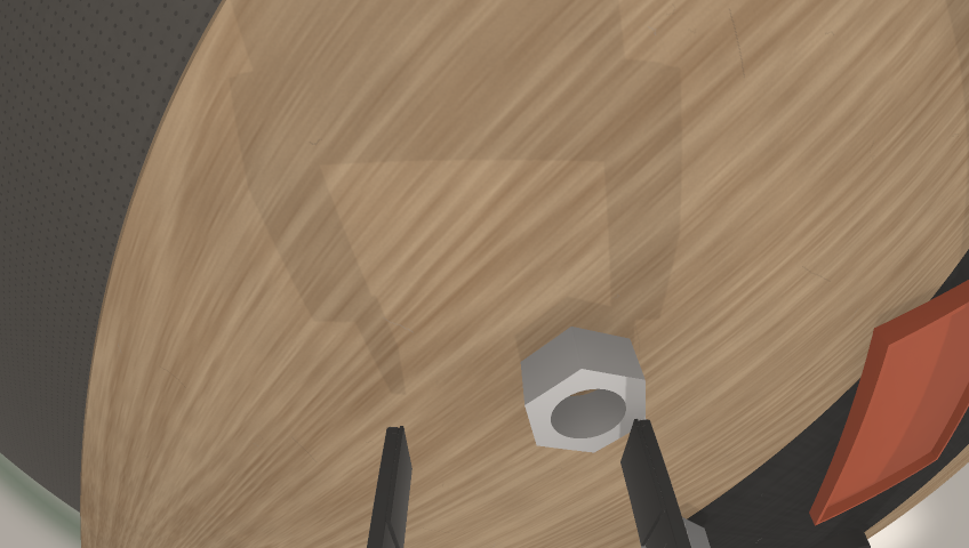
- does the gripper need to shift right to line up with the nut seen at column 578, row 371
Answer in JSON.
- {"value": true}
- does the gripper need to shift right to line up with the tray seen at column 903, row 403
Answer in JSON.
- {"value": true}
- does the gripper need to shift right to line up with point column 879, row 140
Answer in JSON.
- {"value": true}
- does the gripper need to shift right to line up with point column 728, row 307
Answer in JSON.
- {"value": true}
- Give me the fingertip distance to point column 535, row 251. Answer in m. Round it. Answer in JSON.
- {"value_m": 0.06}
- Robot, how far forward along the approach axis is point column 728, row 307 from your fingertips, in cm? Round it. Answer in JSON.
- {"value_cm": 2}
